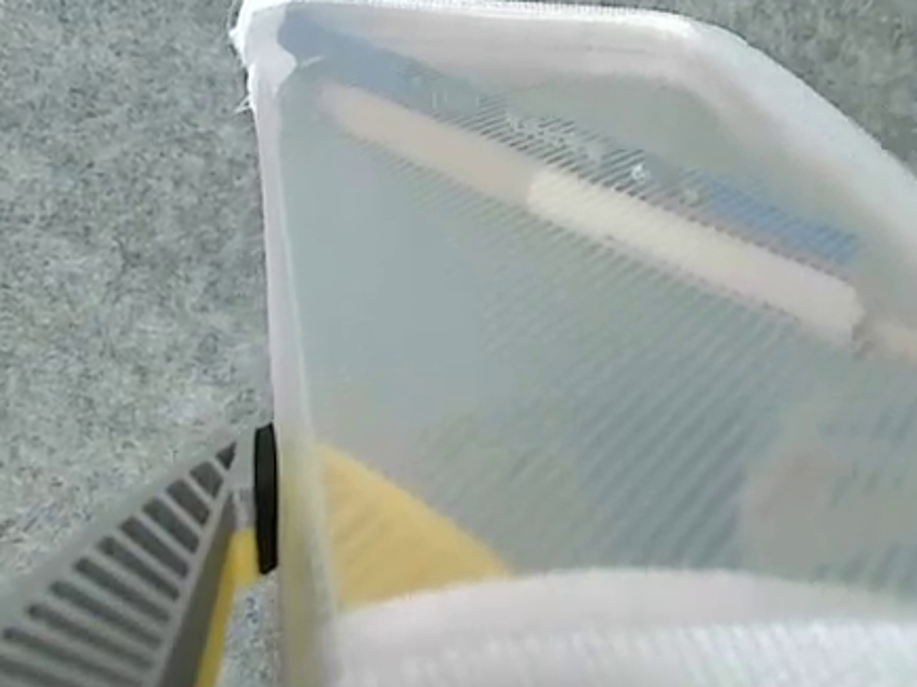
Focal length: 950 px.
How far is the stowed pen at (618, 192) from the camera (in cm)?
25.6
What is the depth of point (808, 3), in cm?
25.4
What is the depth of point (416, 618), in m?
0.090
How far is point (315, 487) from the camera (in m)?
0.117
